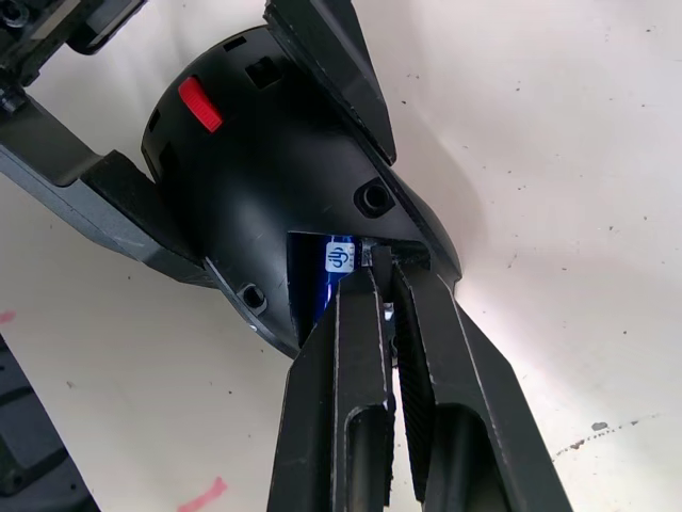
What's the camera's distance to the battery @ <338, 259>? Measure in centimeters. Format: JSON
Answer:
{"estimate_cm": 10.7}
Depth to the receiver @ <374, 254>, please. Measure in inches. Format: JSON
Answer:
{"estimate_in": 4.0}
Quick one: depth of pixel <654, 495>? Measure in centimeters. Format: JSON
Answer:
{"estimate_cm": 11.7}
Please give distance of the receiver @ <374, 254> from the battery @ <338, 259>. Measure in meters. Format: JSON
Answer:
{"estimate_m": 0.010}
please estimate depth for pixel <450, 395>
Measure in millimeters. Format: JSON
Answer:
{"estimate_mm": 59}
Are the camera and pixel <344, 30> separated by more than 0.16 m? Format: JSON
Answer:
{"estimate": false}
